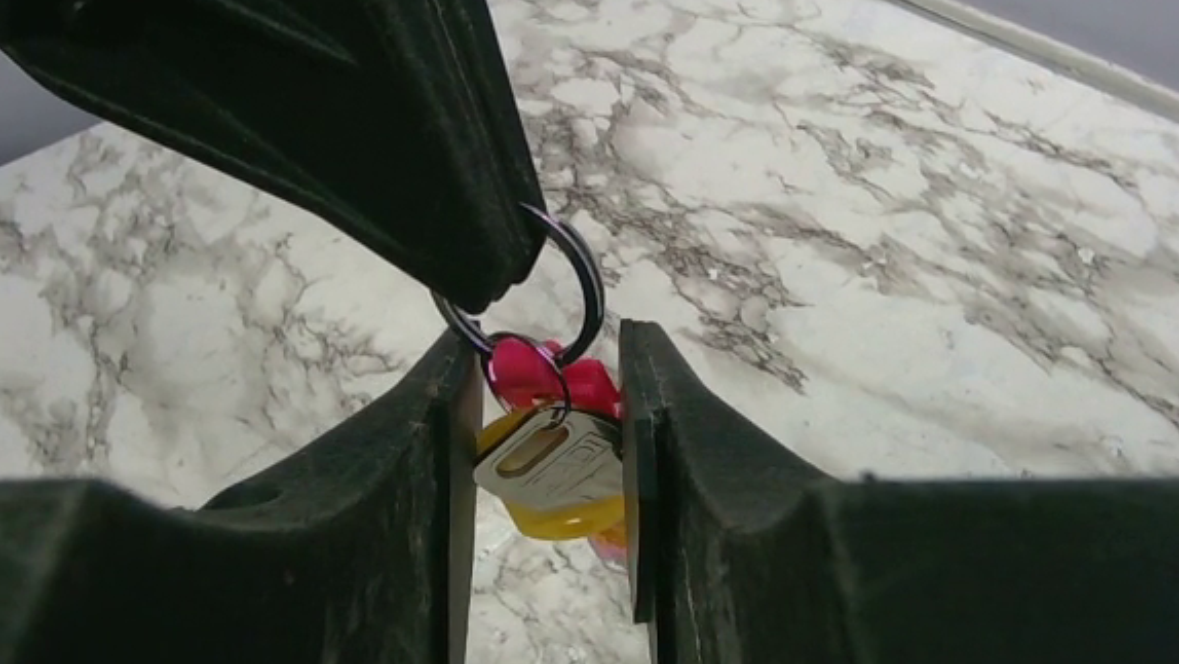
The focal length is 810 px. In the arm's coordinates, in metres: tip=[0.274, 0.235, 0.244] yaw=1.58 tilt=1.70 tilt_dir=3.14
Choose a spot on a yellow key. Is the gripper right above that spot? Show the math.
Yellow key: at (543, 463)
Going straight down, the gripper lands at: (554, 335)
Offset right in the image: about -0.002 m
Offset up in the image: about -0.023 m
Image right, in the arm's axes = (cos(yaw), sin(yaw)) = (cos(1.58), sin(1.58)) = (-0.009, 1.000)
Image up, in the arm's axes = (-sin(yaw), cos(yaw)) = (-1.000, -0.009)
Move = offset right * image right + offset up * image up = -0.002 * (-0.009, 1.000) + (-0.023) * (-1.000, -0.009) = (0.023, -0.002) m
Goal = tip + move = (0.274, 0.235) + (0.023, -0.002) = (0.297, 0.233) m
Length of the move = sqrt(0.023^2 + (-0.002)^2) = 0.023 m
Lined up (within 0.02 m)? 0.023 >= 0.02, so no
